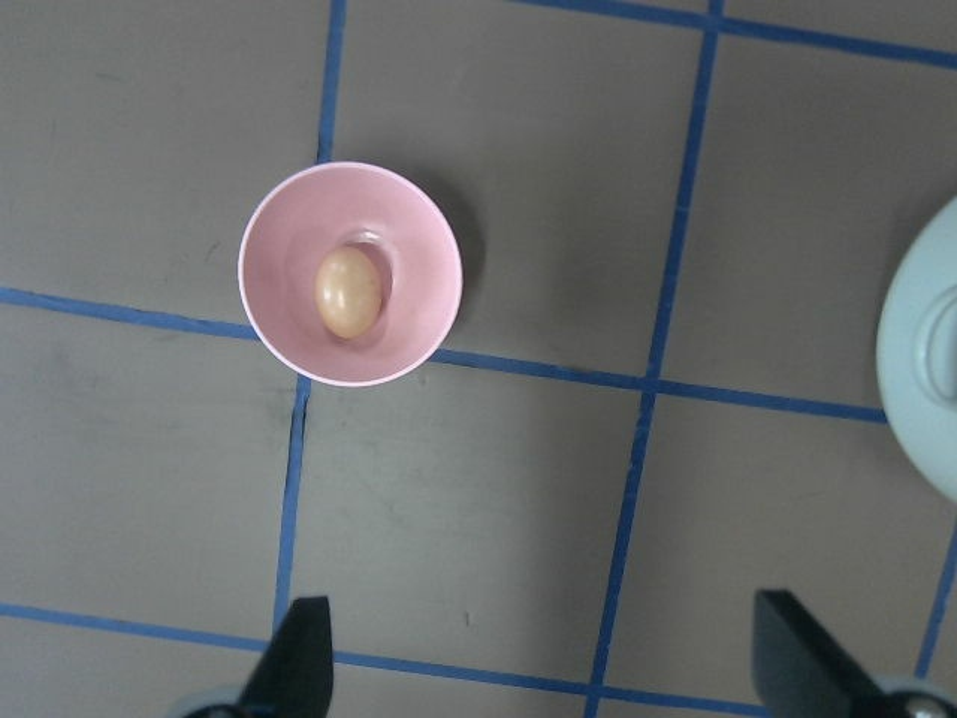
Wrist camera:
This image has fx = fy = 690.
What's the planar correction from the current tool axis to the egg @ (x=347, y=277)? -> It's 10.1 cm to the left and 8.1 cm up in the gripper's frame.
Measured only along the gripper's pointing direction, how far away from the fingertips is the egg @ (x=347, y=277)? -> 30.1 cm along the approach axis.
